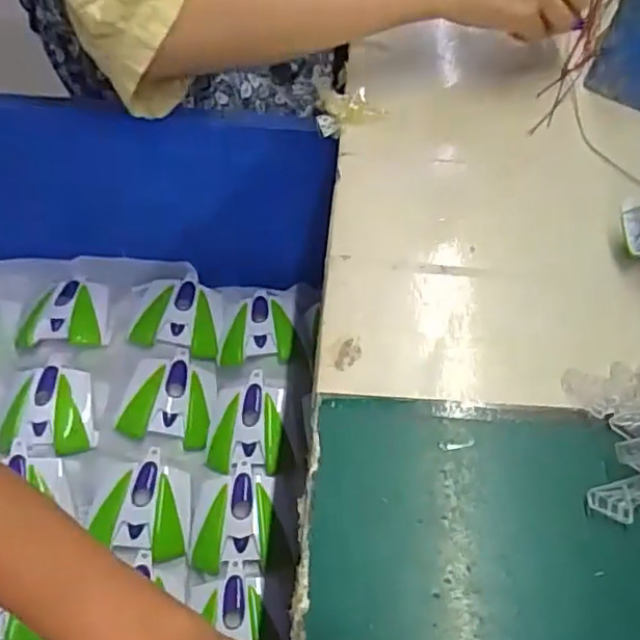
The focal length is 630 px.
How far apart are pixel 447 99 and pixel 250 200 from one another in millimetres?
218

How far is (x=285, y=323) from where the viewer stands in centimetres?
71.5

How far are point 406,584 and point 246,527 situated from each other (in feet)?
0.954

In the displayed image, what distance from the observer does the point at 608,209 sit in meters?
0.466

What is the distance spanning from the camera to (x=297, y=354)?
0.701m

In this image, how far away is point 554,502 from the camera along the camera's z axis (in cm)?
34.2

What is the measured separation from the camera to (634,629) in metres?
0.297

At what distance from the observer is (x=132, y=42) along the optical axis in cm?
47.7

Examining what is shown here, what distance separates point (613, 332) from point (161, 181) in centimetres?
47.0

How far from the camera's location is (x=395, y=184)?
503 mm

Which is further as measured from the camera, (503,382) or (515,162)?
(515,162)

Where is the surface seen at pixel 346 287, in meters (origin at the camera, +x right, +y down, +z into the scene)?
(0.020, -0.020, 0.438)

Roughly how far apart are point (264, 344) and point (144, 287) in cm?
15.6

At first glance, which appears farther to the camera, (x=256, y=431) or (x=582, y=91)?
(x=256, y=431)

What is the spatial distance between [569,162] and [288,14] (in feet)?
0.773

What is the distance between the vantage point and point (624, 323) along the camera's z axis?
0.406 metres

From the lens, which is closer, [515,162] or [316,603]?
[316,603]

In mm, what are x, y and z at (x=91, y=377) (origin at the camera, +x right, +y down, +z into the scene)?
(-236, 65, 699)

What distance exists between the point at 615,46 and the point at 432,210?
7.98 inches

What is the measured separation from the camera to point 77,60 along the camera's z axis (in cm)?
71.3

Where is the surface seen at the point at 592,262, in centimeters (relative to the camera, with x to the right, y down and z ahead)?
(19.6, -4.1, 44.3)

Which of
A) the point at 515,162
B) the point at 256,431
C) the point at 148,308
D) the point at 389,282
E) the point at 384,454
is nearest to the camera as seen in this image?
the point at 384,454

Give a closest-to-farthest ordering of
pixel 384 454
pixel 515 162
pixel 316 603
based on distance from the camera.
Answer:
pixel 316 603
pixel 384 454
pixel 515 162
